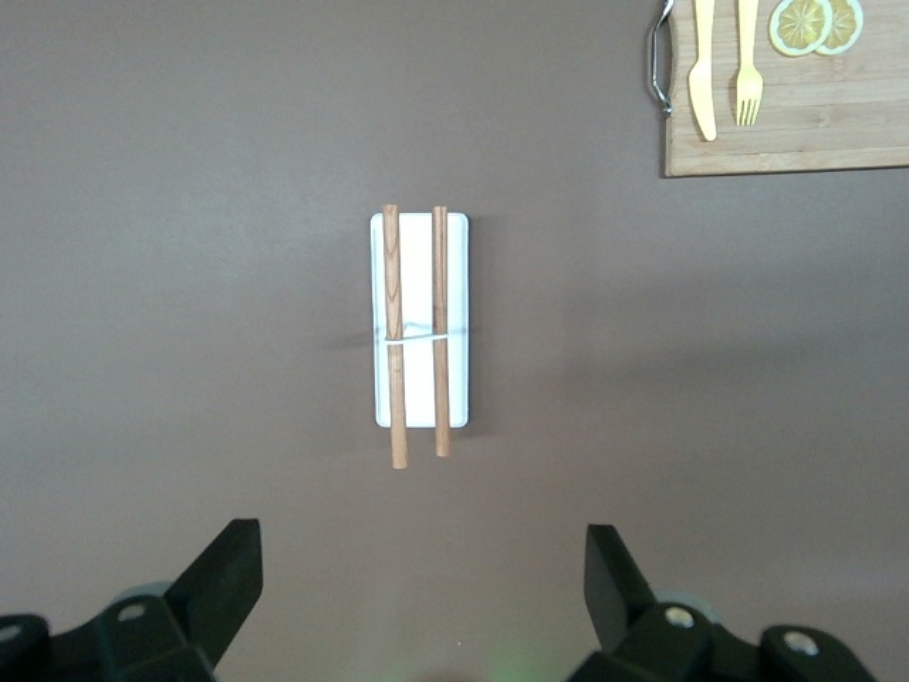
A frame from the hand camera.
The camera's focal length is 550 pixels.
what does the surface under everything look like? it's a plain, smooth, grayish-brown surface.
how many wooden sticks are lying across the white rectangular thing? there are two wooden sticks.
aim check on the white tray near 421,320, tolerance 4 centimeters
Answer yes or no. no
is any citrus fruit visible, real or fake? yes, in the top right corner.
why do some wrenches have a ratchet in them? it lets you keep turning a bolt without taking the wrench off and repositioning it.
